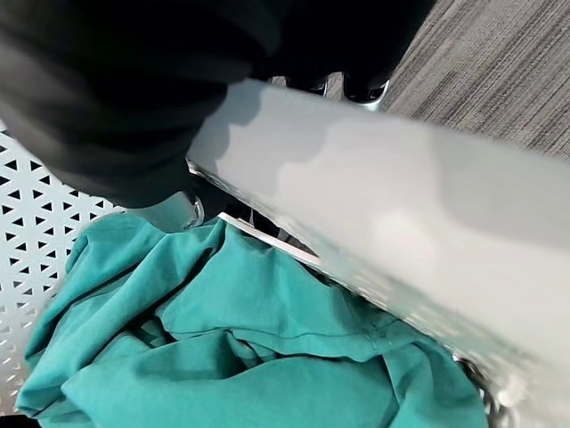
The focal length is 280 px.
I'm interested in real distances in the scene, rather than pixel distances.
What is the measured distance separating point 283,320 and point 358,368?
34mm

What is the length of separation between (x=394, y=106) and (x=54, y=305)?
836 mm

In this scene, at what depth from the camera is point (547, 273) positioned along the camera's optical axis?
45mm

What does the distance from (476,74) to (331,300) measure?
0.79 m

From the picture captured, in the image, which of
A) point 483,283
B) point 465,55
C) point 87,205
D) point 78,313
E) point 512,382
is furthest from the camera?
point 465,55

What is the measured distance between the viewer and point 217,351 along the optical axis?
0.400 ft

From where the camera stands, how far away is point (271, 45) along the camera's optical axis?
0.204ft

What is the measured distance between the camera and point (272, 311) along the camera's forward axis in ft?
0.41

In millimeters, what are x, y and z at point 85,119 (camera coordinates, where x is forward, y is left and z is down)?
(54, 35, -21)

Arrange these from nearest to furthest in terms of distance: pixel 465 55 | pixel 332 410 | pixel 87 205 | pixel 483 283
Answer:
1. pixel 483 283
2. pixel 332 410
3. pixel 87 205
4. pixel 465 55

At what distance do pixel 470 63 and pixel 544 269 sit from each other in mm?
841

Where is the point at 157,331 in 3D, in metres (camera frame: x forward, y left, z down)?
(0.142, 0.057, 0.053)

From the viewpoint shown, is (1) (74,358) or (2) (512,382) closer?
(2) (512,382)

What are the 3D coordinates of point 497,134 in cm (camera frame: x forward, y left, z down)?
(58.6, -47.4, -19.4)

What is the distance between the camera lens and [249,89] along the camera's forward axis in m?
0.07

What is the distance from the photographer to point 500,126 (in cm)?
58.6

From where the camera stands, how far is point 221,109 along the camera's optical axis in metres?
0.07

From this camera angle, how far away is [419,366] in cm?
10.2

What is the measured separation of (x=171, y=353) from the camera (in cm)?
12.1

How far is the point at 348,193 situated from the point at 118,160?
2.04 inches

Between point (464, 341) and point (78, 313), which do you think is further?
point (78, 313)

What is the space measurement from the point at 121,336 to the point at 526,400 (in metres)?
0.15

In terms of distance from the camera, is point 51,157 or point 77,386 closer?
point 51,157
